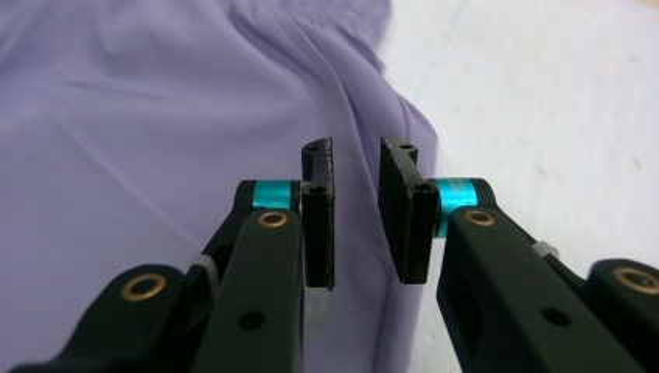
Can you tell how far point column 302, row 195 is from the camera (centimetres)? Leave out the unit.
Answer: 8.1
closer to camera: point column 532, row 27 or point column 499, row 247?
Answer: point column 499, row 247
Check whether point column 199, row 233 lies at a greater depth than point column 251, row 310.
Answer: Yes
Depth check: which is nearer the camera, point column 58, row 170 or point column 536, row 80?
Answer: point column 58, row 170
